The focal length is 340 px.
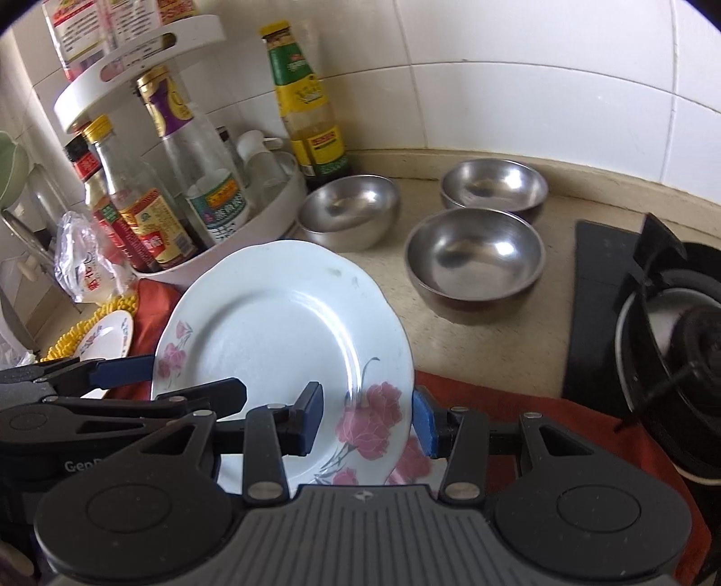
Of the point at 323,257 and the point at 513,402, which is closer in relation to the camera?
the point at 323,257

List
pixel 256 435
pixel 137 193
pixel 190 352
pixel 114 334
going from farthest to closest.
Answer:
pixel 114 334 > pixel 137 193 > pixel 190 352 > pixel 256 435

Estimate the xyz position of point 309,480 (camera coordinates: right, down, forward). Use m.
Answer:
(-0.025, 0.076, 0.135)

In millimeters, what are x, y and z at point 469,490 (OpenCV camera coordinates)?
(21, 35, 57)

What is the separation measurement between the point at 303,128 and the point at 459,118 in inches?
7.91

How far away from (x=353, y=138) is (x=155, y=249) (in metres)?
0.321

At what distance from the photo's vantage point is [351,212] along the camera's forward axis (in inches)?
14.83

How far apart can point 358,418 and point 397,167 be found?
401mm

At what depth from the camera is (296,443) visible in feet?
0.317

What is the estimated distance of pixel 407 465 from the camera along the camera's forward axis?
18.3 cm

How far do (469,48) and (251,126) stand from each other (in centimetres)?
39.9

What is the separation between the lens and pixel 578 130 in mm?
292

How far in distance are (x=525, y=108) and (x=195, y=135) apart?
0.369 m

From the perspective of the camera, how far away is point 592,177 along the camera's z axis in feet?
1.035

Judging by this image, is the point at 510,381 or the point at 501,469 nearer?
the point at 501,469

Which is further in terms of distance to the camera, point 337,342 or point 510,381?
point 510,381

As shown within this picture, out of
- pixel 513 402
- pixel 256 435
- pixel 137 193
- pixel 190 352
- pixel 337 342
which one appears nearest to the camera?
pixel 256 435

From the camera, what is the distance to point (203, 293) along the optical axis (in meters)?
0.188

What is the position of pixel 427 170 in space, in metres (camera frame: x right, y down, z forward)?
(0.087, -0.197, 0.430)

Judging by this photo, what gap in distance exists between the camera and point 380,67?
34.5 centimetres

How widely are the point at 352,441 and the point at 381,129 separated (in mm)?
427

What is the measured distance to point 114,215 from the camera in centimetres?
31.2

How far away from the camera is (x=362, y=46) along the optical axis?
32.7 centimetres
